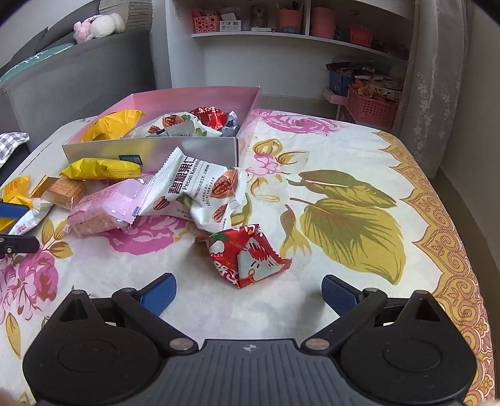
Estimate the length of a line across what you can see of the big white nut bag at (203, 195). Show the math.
Real size ≈ 7.6 cm
Edges: (151, 178), (237, 207)
Apparent size = √((237 − 151)² + (207 − 178)²) = 91 px
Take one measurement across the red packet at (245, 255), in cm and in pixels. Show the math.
Real size ≈ 3.8 cm
Edges: (235, 228), (256, 281)
Apparent size = √((256 − 235)² + (281 − 228)²) = 57 px
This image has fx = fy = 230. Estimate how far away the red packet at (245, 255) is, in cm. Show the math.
Depth = focal length × real size / apparent size = 230 × 3.8 / 57 = 15.3 cm
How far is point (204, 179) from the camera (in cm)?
17.1
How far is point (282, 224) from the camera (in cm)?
19.5
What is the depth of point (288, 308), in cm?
14.4
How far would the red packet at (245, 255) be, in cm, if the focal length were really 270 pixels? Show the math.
Depth = focal length × real size / apparent size = 270 × 3.8 / 57 = 18.0 cm
